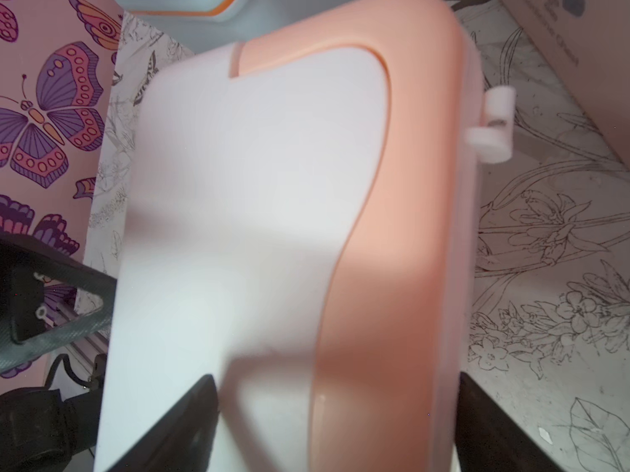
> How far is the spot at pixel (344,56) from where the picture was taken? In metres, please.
Roughly 0.081 metres
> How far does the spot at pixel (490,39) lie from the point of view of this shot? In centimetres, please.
Roughly 19.8 centimetres
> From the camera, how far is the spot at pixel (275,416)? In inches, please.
Roughly 3.4 inches
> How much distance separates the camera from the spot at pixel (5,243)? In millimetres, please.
Roughly 153 millimetres
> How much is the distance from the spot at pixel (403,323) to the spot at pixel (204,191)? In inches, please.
Roughly 3.3 inches
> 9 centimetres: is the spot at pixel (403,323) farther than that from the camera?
No
